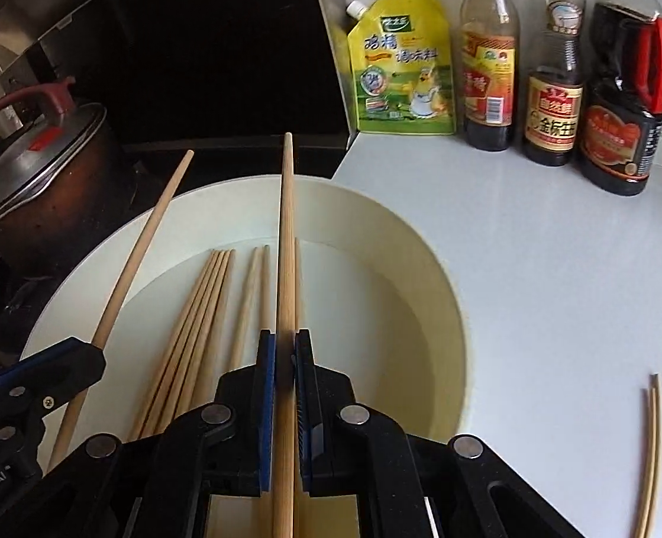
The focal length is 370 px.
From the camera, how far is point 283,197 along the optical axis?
0.18 metres

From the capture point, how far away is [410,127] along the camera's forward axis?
42.0cm

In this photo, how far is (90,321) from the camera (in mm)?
254

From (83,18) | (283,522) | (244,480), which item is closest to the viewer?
(244,480)

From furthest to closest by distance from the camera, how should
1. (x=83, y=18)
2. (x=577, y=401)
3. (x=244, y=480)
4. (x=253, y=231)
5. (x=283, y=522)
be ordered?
(x=83, y=18) → (x=253, y=231) → (x=577, y=401) → (x=283, y=522) → (x=244, y=480)

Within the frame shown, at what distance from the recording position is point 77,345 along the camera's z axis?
0.416 ft

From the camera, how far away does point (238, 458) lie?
2.70 inches

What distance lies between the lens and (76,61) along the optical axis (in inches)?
17.58

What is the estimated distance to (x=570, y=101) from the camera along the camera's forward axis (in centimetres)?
28.4

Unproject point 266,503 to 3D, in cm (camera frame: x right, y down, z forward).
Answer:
(-3.1, 12.8, 16.7)

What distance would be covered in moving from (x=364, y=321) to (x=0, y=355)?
1.420 feet

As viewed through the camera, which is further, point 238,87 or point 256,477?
point 238,87

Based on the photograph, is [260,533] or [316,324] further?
[316,324]

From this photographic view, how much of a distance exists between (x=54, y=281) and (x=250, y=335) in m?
0.22

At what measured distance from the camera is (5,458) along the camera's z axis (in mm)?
59

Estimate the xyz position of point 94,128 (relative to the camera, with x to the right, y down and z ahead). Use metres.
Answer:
(-0.206, -0.126, 0.257)

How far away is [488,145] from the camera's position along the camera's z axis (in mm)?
375

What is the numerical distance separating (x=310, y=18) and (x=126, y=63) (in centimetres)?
31.6

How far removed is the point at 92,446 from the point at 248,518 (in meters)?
0.14

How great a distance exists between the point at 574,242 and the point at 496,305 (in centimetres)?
11.1

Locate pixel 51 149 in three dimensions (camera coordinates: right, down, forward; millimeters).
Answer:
(-232, -102, 228)

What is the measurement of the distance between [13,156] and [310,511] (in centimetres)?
36.9

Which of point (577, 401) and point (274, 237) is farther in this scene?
point (274, 237)
